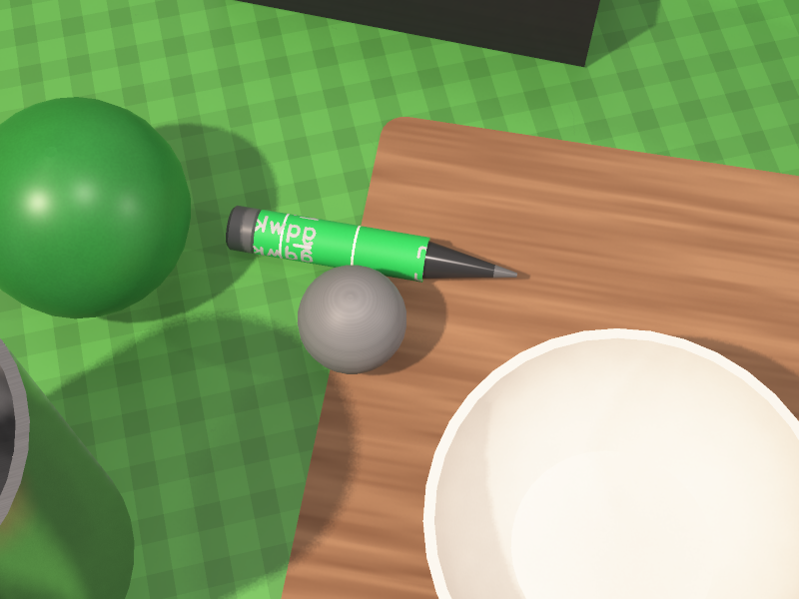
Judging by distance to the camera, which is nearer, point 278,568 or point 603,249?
point 278,568

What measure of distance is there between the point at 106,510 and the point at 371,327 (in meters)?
0.091

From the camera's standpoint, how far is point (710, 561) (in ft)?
1.177

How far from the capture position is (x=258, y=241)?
15.44 inches

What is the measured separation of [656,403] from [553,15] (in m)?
0.136

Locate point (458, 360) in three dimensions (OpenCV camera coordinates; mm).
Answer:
(19, 19, 389)

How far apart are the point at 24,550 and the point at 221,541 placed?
10.1 cm

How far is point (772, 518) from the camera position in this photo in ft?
1.151

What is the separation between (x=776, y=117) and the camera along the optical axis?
1.397 ft

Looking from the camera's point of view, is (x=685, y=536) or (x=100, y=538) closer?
(x=100, y=538)

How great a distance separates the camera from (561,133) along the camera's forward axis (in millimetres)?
423

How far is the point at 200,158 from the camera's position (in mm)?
419

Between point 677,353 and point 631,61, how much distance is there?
0.129m

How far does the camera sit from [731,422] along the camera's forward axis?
35.8 centimetres

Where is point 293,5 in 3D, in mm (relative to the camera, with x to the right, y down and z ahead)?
(-38, -105, 439)

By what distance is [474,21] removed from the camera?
42.4cm
